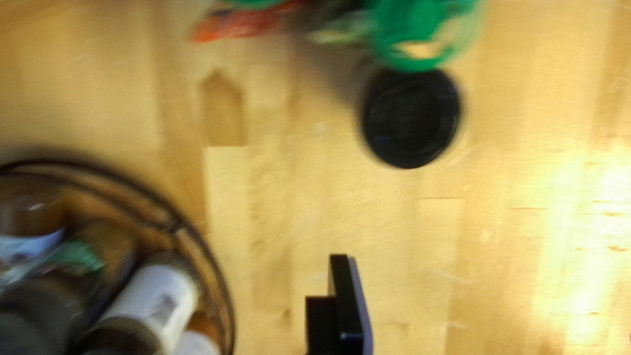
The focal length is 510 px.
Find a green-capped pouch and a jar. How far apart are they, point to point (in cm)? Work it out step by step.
Green-capped pouch: at (422, 13), depth: about 15.1 cm
Jar: at (410, 118), depth: about 21.3 cm
Difference across the image: about 2.0 cm
Depth difference = 21.3 - 15.1 = 6.2 cm
Distance = sqrt(difference across the image^2 + depth difference^2) = sqrt(2.0^2 + 6.2^2) = 6.5 cm
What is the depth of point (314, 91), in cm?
31.4
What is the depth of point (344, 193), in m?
0.338
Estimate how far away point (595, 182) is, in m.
0.324
